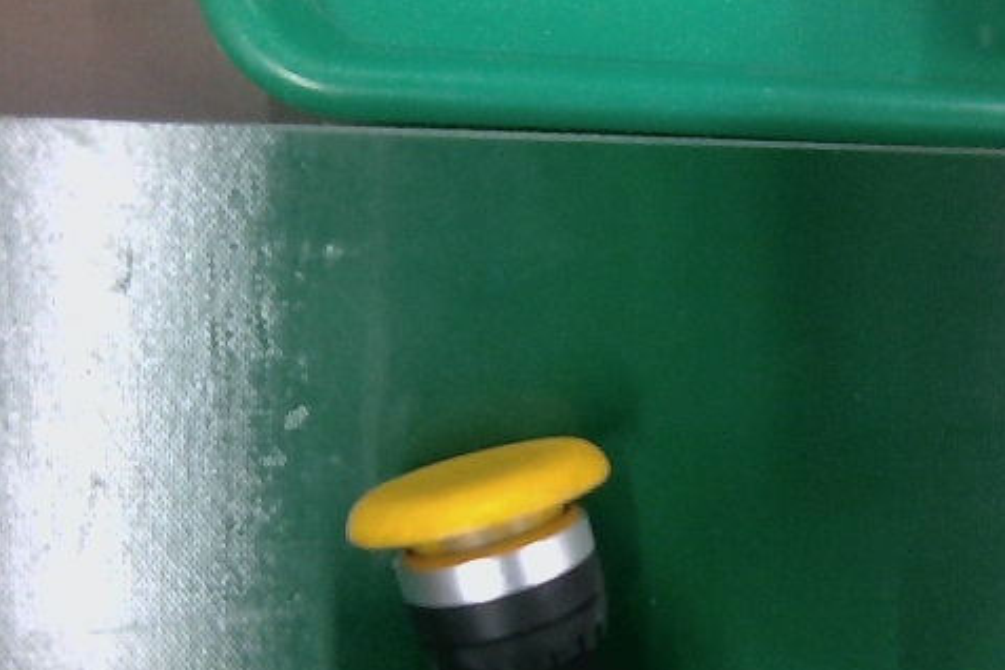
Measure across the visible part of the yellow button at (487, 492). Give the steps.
True span ≈ 4.0 cm
Edges: (348, 523), (607, 467)
Span in pixels = √((607 - 348)² + (523 - 467)²) = 265 px
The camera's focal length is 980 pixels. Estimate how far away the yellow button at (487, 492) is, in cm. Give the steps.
Depth = focal length × true span / span in pixels = 980 × 4.0 / 265 = 14.8 cm
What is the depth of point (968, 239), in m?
0.17
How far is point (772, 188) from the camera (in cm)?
16.1
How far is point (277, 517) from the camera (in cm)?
15.6
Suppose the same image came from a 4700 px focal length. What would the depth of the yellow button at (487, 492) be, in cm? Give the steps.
Depth = focal length × true span / span in pixels = 4700 × 4.0 / 265 = 70.9 cm
